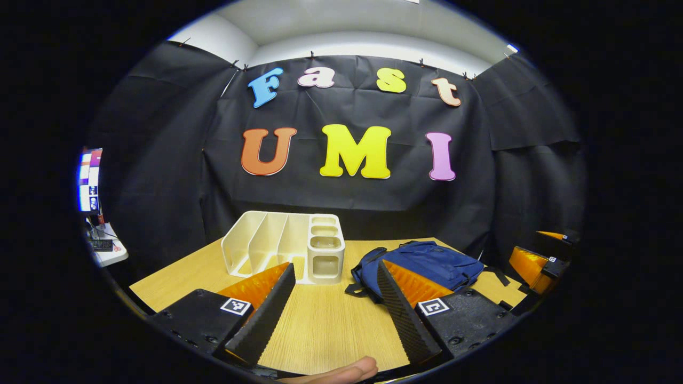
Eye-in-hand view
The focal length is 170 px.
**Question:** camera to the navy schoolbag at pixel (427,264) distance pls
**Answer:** The camera sees the navy schoolbag at pixel (427,264) at a depth of 0.392 m.

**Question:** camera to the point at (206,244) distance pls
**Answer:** The camera sees the point at (206,244) at a depth of 0.737 m.

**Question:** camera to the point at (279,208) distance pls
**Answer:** The camera sees the point at (279,208) at a depth of 0.798 m.

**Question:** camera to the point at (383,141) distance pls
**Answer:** The camera sees the point at (383,141) at a depth of 0.786 m.

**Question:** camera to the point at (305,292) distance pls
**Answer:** The camera sees the point at (305,292) at a depth of 0.359 m.

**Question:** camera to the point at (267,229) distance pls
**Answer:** The camera sees the point at (267,229) at a depth of 0.564 m.

